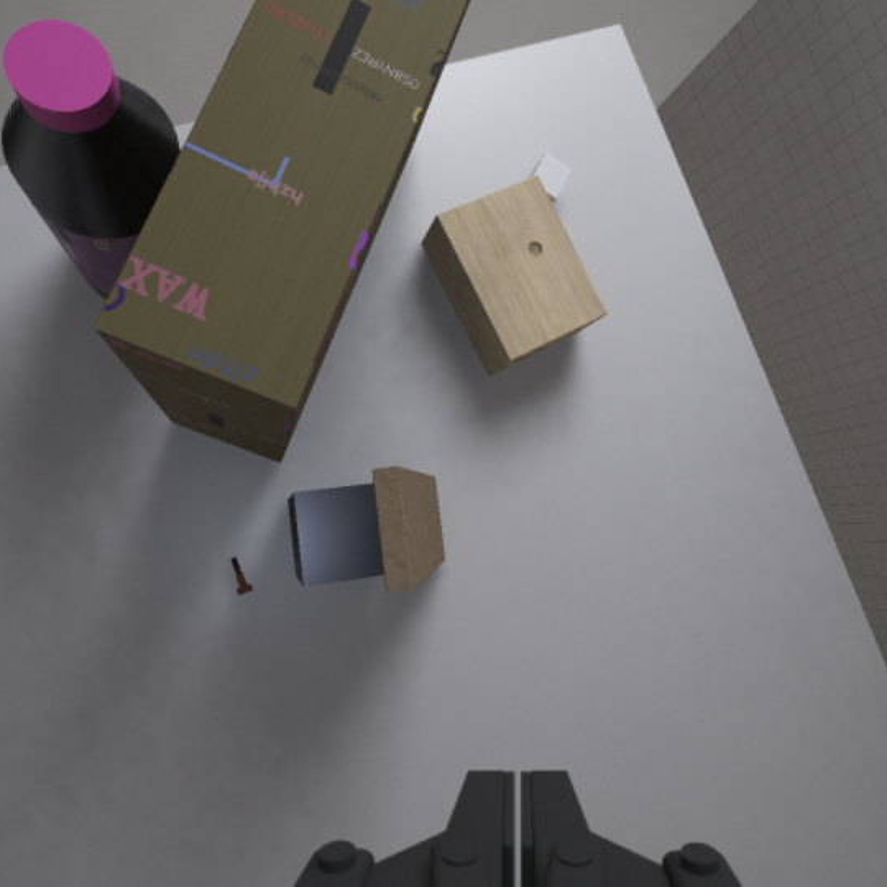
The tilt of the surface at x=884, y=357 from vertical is 0°.
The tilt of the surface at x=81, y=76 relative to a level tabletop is 0°.
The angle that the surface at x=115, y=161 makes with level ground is 63°.
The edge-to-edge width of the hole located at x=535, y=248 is 0.3 inches.
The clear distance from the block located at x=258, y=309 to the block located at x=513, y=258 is 1.0 inches.
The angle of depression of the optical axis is 75°.
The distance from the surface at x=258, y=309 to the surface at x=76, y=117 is 3.5 inches.
